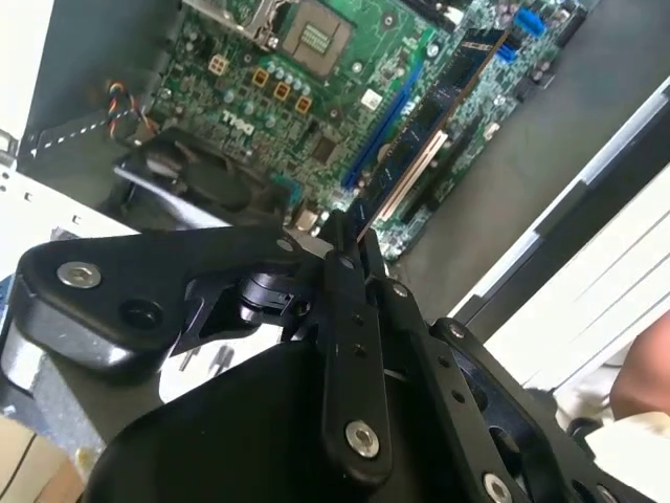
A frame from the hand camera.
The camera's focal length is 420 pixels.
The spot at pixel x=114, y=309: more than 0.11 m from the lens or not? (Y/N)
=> N
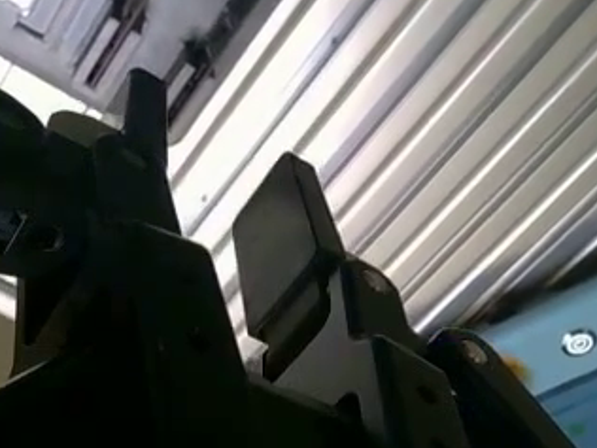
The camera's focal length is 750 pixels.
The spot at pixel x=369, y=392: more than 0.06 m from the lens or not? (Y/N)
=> Y
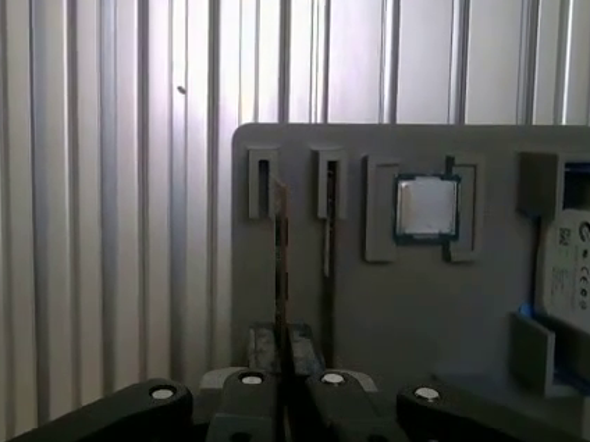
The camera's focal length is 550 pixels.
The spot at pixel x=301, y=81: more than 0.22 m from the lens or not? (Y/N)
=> Y
